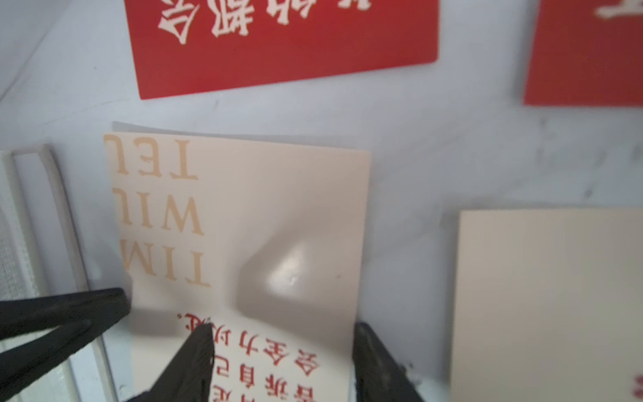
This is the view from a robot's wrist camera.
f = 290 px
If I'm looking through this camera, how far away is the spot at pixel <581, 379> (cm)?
About 9.5 centimetres.
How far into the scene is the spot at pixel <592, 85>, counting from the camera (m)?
Depth: 0.076 metres.
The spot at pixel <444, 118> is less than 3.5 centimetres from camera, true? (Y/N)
N.
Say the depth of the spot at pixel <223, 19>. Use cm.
8.3 centimetres, roughly.
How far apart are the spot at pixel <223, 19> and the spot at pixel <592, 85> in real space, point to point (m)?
They're about 0.096 metres apart.
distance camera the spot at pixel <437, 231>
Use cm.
I'd say 9.1 centimetres.
